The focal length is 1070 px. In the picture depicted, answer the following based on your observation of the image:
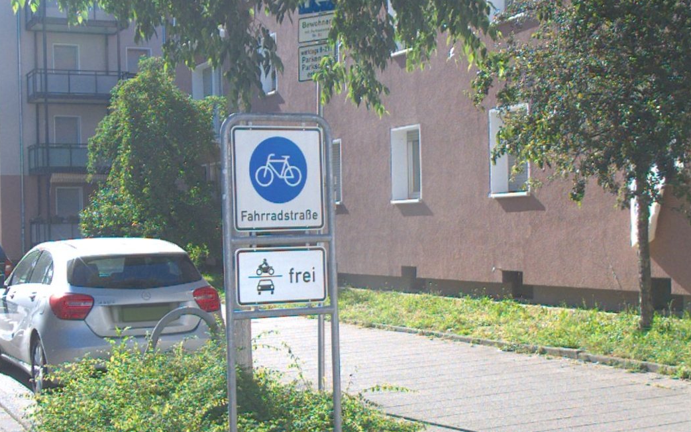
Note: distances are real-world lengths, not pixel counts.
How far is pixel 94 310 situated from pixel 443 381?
334cm

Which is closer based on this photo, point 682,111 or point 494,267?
point 682,111

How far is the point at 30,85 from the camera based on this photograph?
42.5 m

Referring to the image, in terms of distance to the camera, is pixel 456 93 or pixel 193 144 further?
pixel 193 144

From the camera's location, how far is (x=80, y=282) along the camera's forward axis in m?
9.32

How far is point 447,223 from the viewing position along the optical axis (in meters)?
19.8

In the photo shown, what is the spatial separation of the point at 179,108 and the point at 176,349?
55.8 feet

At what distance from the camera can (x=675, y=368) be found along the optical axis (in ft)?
33.9

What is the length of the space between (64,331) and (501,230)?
10536 millimetres

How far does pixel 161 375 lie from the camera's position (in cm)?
735

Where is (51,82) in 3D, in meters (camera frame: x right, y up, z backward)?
(-11.54, 5.02, -41.33)

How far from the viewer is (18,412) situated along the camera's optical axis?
9183 mm

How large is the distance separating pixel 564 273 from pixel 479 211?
2466 mm

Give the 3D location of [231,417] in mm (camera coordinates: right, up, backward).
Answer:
(-717, -1212, -6689)

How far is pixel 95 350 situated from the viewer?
9131mm

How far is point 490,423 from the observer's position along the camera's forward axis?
8.14m

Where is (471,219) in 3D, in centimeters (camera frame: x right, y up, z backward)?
(221, -6, -1915)

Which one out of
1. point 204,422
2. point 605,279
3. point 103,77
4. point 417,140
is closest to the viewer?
point 204,422

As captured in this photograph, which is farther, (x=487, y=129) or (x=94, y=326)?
(x=487, y=129)

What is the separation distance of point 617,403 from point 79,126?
1488 inches

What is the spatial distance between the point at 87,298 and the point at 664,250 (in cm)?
879

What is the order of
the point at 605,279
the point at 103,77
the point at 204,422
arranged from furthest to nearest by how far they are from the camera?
1. the point at 103,77
2. the point at 605,279
3. the point at 204,422

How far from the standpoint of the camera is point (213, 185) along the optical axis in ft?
88.8
